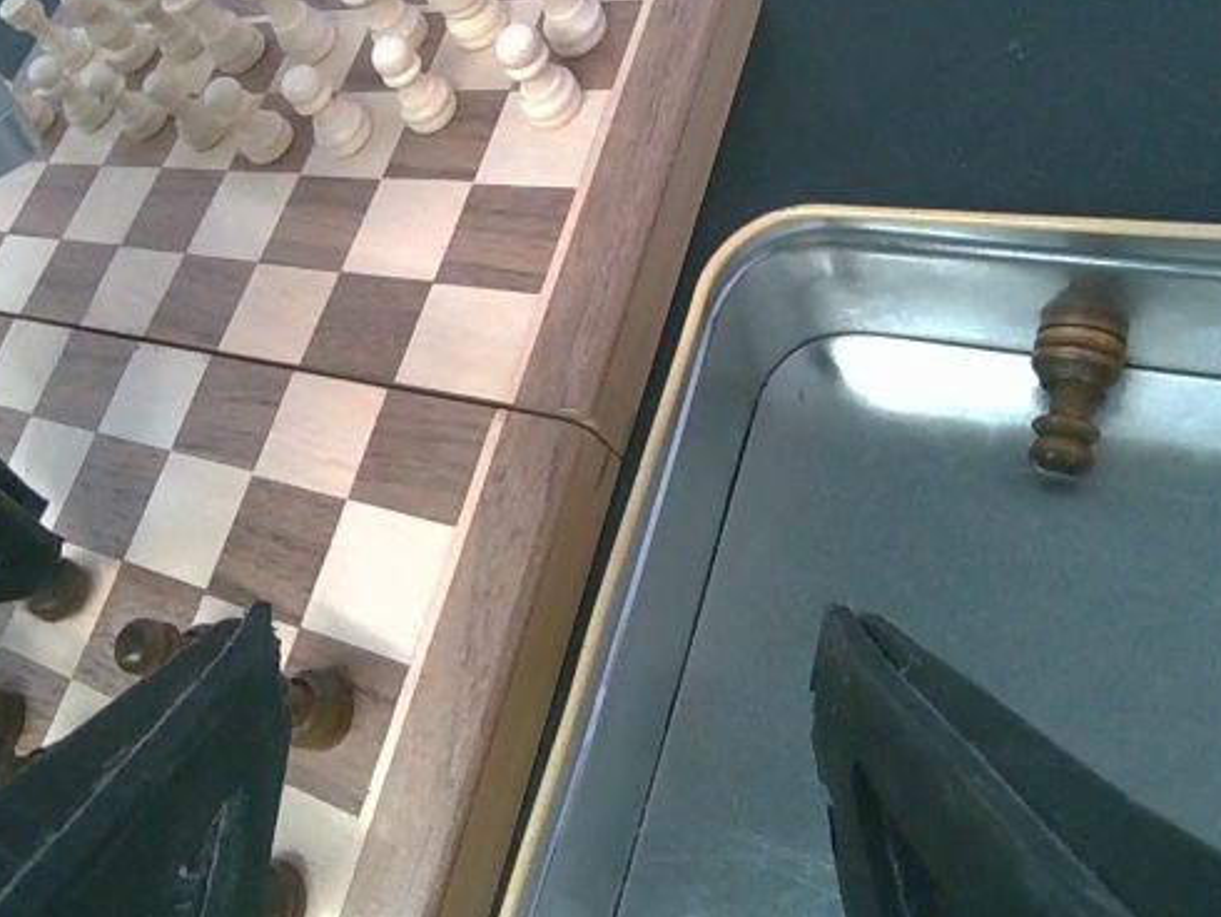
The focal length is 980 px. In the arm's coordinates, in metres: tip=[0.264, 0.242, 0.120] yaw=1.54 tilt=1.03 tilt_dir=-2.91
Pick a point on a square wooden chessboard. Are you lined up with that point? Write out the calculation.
Square wooden chessboard: pixel (335, 389)
Spot straight below the gripper: (774, 774)
Offset right in the picture ≈ -0.093 m
Offset up in the picture ≈ 0.088 m
Picture right, in the arm's axes = (cos(yaw), sin(yaw)) = (cos(1.54), sin(1.54)) = (0.031, 1.000)
Picture up, in the arm's axes = (-sin(yaw), cos(yaw)) = (-1.000, 0.031)
Move = offset right · picture right + offset up · picture up = -0.093 · (0.031, 1.000) + 0.088 · (-1.000, 0.031) = (-0.091, -0.090) m
Goal = tip + move = (0.264, 0.242) + (-0.091, -0.090) = (0.173, 0.152) m
Distance to move = √((-0.091)² + (-0.090)²) = 0.128 m
Lined up (within 0.02 m)? 0.128 ≥ 0.02, so no
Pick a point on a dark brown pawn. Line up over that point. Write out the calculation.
Dark brown pawn: pixel (1082, 340)
Spot straight below the gripper: (774, 774)
Offset right in the picture ≈ 0.068 m
Offset up in the picture ≈ 0.069 m
Picture right, in the arm's axes = (cos(yaw), sin(yaw)) = (cos(1.54), sin(1.54)) = (0.031, 1.000)
Picture up, in the arm's axes = (-sin(yaw), cos(yaw)) = (-1.000, 0.031)
Move = offset right · picture right + offset up · picture up = 0.068 · (0.031, 1.000) + 0.069 · (-1.000, 0.031) = (-0.067, 0.070) m
Goal = tip + move = (0.264, 0.242) + (-0.067, 0.070) = (0.197, 0.312) m
Distance to move = √((-0.067)² + 0.070²) = 0.097 m
Lined up to begin with (within 0.02 m)? 0.097 ≥ 0.02, so no
